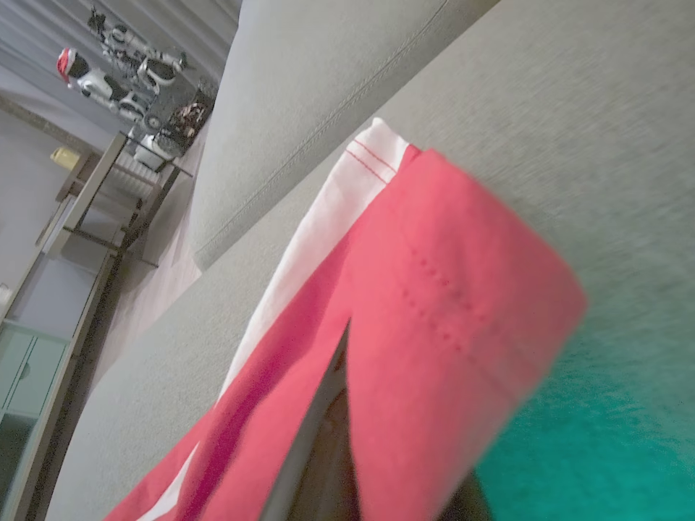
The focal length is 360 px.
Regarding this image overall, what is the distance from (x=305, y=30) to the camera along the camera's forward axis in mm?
550

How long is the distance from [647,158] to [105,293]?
3.207 m

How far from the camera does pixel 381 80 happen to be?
1.321 ft

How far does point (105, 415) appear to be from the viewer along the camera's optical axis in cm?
38.9

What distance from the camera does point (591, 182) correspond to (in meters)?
0.114

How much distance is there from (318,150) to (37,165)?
3.323m

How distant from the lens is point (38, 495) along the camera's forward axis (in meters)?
1.683

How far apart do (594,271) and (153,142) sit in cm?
353.9

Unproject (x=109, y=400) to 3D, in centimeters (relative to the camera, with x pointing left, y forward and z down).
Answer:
(27.0, 40.9, 16.0)

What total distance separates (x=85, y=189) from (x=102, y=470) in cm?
200.3

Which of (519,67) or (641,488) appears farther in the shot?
(519,67)

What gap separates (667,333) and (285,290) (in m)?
0.120

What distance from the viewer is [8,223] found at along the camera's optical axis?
7.964ft

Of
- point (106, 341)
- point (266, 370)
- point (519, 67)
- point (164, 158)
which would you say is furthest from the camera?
point (164, 158)

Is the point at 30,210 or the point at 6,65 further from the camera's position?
the point at 6,65

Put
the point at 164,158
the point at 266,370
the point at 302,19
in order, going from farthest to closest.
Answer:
the point at 164,158
the point at 302,19
the point at 266,370

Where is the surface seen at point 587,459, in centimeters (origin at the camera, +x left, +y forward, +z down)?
(-6.1, 8.1, 5.0)

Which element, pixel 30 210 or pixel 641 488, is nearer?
pixel 641 488

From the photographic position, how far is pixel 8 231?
7.877ft

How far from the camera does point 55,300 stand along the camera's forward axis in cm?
214.0

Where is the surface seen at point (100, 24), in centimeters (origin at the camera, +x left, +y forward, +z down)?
(186.9, 289.8, -179.0)

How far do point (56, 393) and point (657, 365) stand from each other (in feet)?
8.203

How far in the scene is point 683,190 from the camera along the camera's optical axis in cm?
9.4
